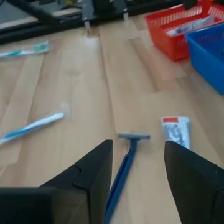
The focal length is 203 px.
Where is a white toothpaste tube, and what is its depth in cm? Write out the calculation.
Position in the image: (176, 131)
Opposite edges: (164, 133), (190, 132)
Size in the image = √((190 − 164)² + (133 − 132)²) = 26 px
Actual size ≈ 3.1 cm
Distance from the camera = focal length × actual size / size in the image = 203 × 3.1 / 26 = 24.2 cm
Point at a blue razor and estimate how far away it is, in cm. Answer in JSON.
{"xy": [124, 163], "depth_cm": 24.1}
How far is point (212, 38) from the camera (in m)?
0.343
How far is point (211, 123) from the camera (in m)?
0.266
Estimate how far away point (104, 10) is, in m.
0.548
